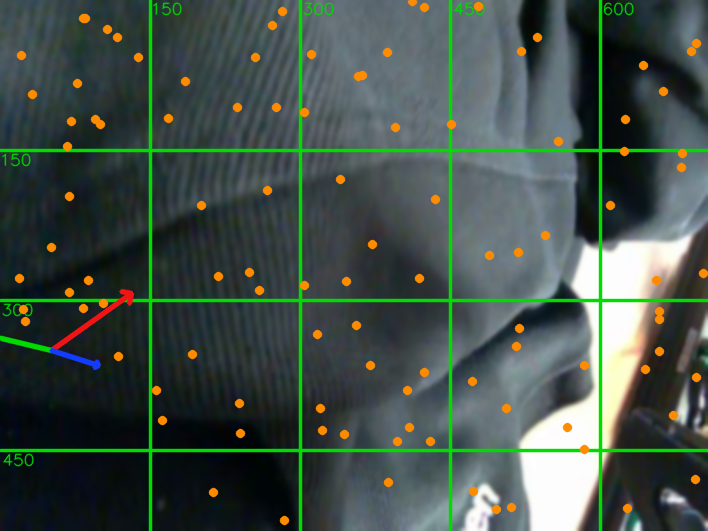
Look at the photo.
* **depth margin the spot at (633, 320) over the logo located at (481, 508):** 7.6 in
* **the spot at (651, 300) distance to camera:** 14.0 in
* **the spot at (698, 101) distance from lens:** 6.0 in
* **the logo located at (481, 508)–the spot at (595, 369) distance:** 7.2 in
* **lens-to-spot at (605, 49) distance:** 6.3 in
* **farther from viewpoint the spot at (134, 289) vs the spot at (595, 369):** the spot at (595, 369)
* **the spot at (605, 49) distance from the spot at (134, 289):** 6.8 in
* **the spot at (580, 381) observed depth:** 6.9 in
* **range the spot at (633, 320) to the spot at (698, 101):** 8.5 in
